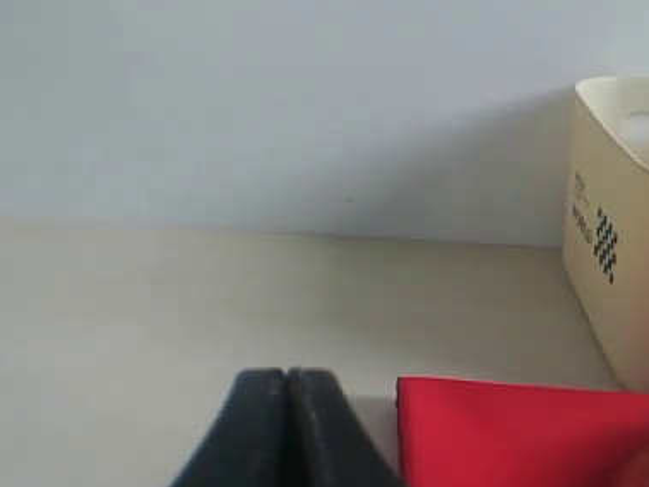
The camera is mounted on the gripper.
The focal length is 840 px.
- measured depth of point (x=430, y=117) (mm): 644
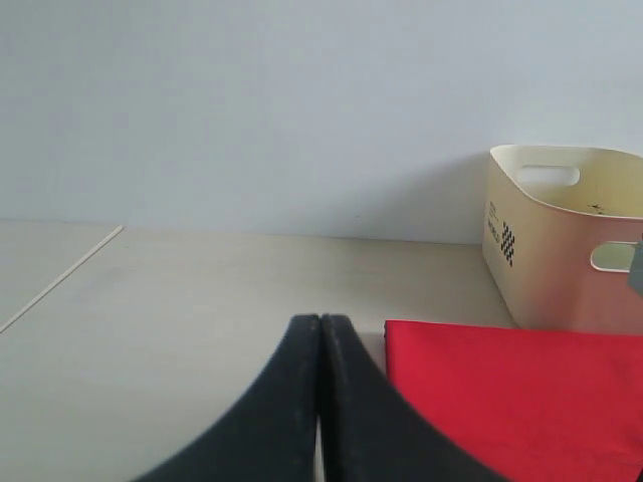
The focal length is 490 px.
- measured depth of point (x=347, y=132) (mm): 616
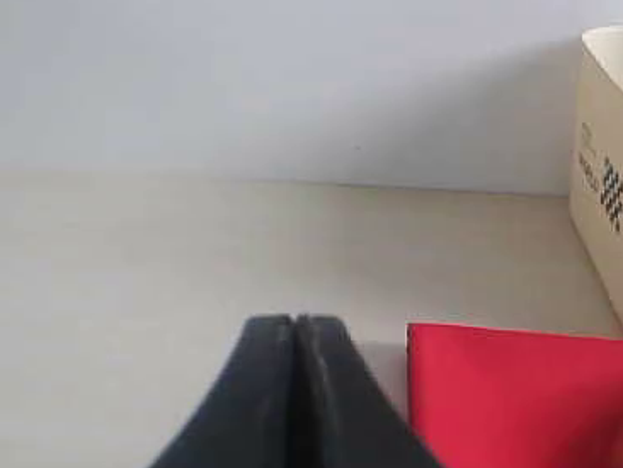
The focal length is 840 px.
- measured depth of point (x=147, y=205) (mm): 650
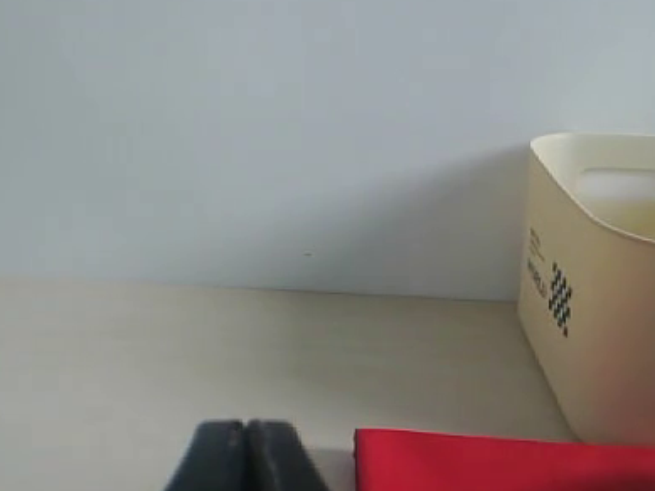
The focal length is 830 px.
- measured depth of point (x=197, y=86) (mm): 623
